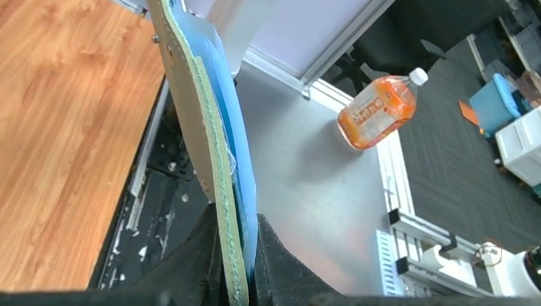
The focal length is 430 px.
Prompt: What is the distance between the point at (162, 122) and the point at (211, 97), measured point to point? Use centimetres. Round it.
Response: approximately 60 cm

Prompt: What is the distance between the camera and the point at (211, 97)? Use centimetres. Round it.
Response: approximately 10 cm

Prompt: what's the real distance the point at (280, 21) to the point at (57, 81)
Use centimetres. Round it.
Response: approximately 46 cm

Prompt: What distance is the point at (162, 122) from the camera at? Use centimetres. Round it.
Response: approximately 67 cm

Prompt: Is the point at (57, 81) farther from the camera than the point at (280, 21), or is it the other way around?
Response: the point at (280, 21)

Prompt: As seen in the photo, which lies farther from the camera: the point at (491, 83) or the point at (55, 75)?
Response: the point at (491, 83)

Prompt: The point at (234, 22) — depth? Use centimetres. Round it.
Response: approximately 49 cm

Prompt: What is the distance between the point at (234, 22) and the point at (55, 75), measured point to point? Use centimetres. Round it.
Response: approximately 30 cm

